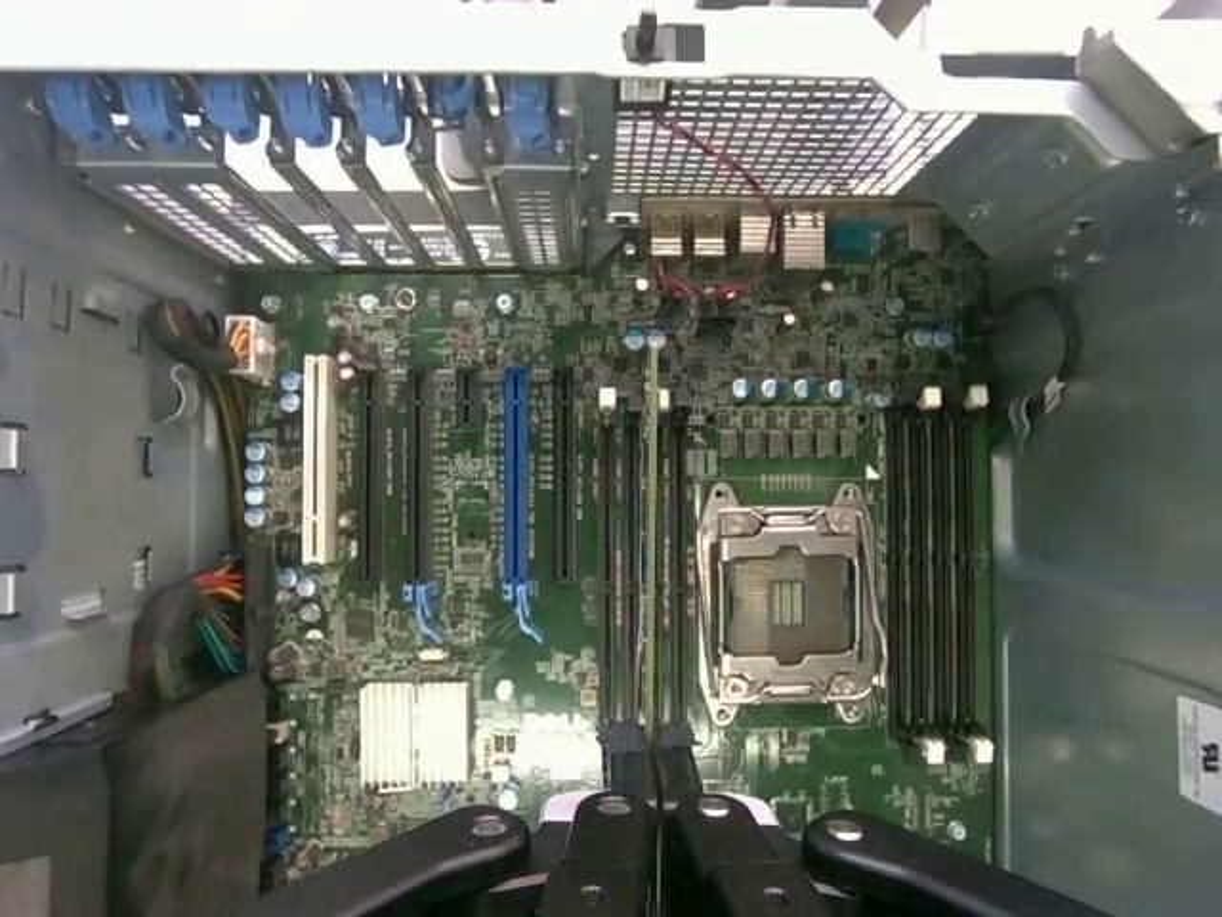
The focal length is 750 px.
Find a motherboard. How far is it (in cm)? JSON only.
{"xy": [472, 440], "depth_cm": 32.2}
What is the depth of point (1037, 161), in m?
0.223
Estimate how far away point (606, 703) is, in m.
0.318
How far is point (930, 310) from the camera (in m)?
0.330
